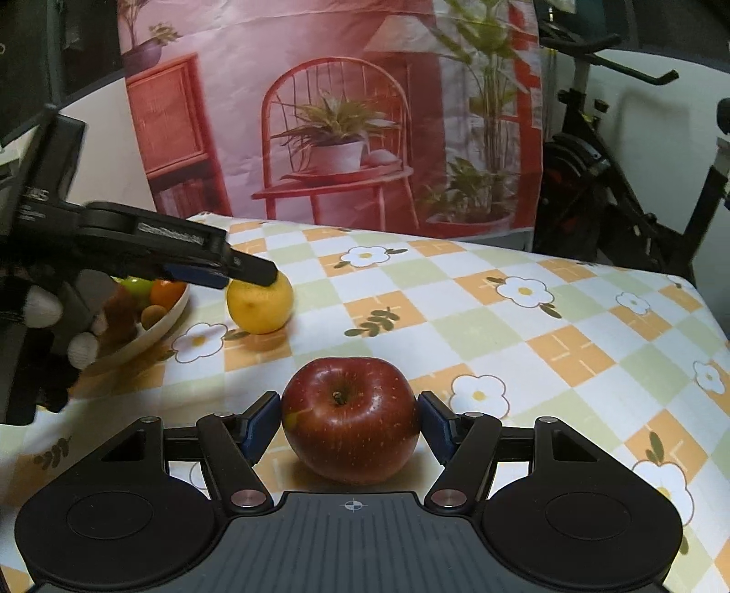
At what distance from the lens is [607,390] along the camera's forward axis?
17.9cm

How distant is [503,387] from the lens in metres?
0.20

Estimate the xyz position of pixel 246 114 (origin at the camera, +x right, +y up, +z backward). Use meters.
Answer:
(-0.262, 0.516, -0.722)

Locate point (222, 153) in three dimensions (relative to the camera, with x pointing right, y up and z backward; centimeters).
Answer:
(-32.9, 42.6, -76.2)

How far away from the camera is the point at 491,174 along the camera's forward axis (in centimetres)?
96.2

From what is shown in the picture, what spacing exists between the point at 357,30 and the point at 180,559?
993 mm

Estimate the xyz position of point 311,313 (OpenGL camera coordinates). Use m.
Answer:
(-0.033, 0.005, -0.298)

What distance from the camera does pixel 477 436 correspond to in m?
0.08

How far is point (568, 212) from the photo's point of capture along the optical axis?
3.268ft

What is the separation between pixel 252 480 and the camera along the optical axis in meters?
0.06

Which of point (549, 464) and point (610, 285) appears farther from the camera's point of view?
point (610, 285)

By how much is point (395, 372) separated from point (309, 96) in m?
0.85

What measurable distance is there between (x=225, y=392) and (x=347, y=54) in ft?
2.85

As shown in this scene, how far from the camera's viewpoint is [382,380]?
0.13 metres

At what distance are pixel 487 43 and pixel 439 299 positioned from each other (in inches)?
38.13

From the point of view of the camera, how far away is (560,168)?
0.95m

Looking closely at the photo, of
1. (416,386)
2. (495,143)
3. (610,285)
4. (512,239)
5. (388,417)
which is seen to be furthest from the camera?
(512,239)

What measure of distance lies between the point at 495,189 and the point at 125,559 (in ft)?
3.88

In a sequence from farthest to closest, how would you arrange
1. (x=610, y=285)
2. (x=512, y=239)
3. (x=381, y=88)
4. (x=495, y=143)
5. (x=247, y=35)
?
(x=512, y=239) > (x=495, y=143) > (x=381, y=88) > (x=247, y=35) > (x=610, y=285)

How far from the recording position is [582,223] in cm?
94.9

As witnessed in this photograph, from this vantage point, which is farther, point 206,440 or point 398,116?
point 398,116

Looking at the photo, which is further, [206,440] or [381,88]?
[381,88]

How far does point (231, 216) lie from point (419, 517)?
3.054 ft
